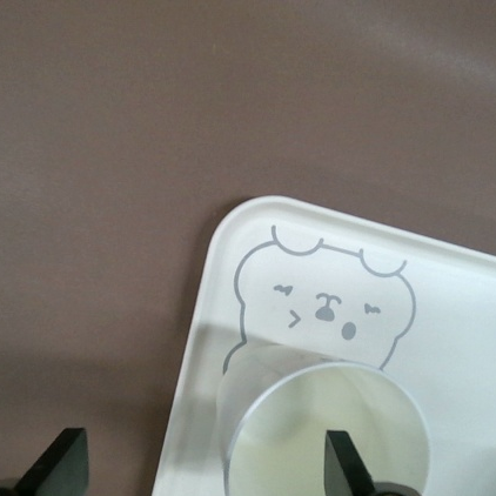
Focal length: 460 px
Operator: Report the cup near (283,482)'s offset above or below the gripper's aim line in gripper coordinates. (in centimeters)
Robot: 3.1 centimeters down
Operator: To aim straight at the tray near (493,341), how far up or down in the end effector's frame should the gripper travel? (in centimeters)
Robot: 2.3 centimeters up
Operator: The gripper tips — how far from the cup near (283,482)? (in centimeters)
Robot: 6.2 centimeters
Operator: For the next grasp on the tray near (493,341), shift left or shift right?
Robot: right
